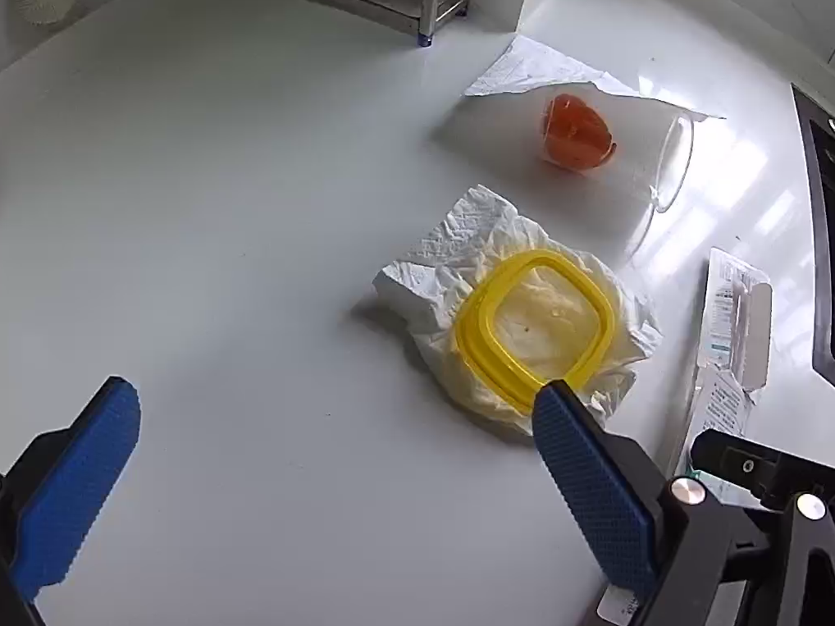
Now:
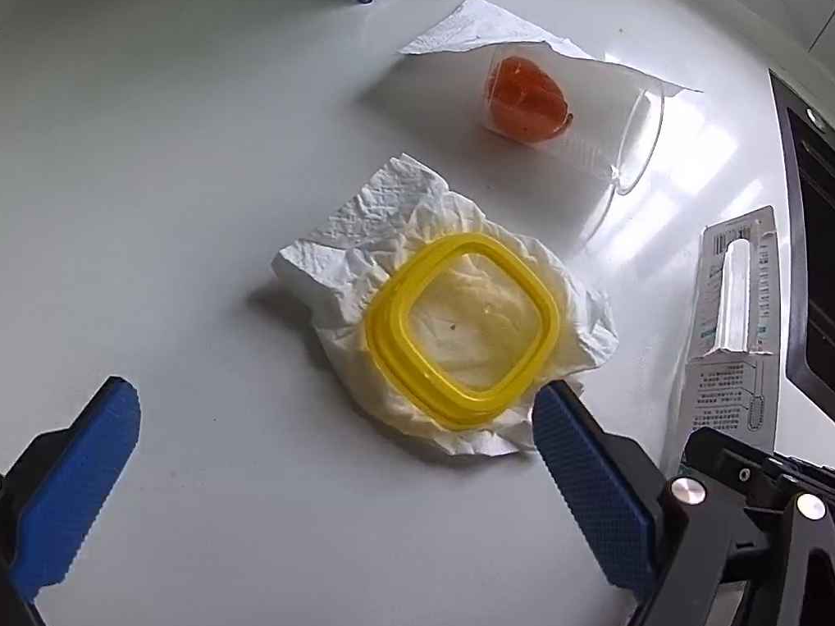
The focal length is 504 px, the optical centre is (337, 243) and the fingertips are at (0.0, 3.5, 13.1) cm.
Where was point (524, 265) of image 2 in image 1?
[583, 275]
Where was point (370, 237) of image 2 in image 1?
[455, 256]
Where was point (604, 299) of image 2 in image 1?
[649, 303]
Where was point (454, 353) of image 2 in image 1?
[529, 351]
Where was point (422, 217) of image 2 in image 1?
[497, 237]
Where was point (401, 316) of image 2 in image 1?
[487, 320]
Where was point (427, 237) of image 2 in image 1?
[502, 254]
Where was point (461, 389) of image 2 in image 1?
[539, 379]
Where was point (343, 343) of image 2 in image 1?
[438, 345]
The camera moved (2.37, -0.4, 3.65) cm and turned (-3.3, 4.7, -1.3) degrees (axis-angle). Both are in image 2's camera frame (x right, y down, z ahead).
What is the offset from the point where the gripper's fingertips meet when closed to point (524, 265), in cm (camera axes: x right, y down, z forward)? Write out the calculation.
In image 1: (583, 275)
Lens distortion: too large to triangulate
Estimated depth ≈ 18.9 cm
Right of the camera ≈ 7.4 cm
Down from the camera ≈ 0.9 cm
From the fingertips = (right, down, depth) - fingertips = (7.4, 0.9, 18.9) - (0.0, 3.5, 13.1) = (7.4, -2.6, 5.8) cm
Between the fingers? no
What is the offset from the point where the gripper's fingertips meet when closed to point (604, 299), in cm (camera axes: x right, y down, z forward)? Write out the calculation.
In image 1: (649, 303)
Lens distortion: too large to triangulate
Estimated depth ≈ 20.7 cm
Right of the camera ≈ 12.2 cm
Down from the camera ≈ 2.6 cm
From the fingertips = (right, down, depth) - fingertips = (12.2, 2.6, 20.7) - (0.0, 3.5, 13.1) = (12.2, -0.9, 7.6) cm
Between the fingers? no
